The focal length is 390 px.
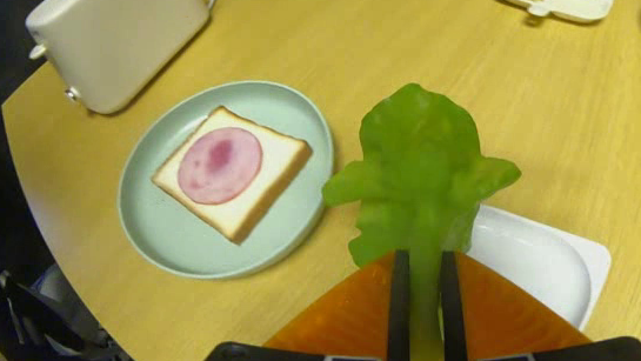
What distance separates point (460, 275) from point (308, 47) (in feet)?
1.17

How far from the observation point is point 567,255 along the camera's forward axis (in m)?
0.21

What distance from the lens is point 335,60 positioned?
0.39 m

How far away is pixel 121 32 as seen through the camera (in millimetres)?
369

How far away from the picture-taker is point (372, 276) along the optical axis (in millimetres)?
135

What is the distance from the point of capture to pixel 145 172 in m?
0.33

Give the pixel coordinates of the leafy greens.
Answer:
(420, 162)

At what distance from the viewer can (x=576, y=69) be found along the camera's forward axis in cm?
29.8

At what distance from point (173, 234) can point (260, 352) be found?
0.23 metres

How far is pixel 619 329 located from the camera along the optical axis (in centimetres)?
17.9

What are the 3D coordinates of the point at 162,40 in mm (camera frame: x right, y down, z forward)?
(-208, -180, 425)

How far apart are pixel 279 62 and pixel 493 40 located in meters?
0.24

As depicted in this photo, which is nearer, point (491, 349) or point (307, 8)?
point (491, 349)

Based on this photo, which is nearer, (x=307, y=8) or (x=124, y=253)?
(x=124, y=253)

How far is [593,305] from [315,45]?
0.39m

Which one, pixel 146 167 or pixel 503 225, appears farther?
pixel 146 167

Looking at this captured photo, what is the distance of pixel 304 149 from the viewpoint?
0.976 ft

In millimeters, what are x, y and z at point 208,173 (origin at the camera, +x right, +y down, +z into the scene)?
(-89, -3, 299)
